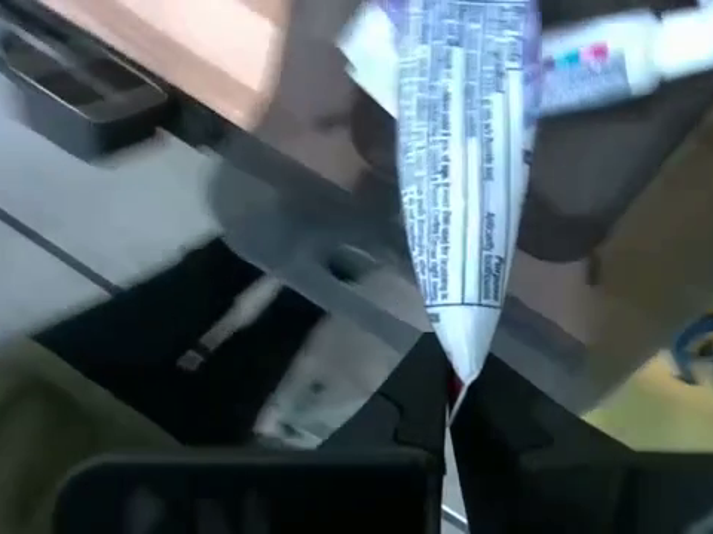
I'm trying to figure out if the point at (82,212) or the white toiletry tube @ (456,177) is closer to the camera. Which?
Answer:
white toiletry tube @ (456,177)
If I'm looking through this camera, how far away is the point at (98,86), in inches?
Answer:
9.1
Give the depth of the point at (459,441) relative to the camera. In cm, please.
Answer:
8.7
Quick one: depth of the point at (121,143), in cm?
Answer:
23.2
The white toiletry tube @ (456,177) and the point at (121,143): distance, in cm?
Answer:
19.9
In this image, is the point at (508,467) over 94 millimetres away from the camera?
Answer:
No
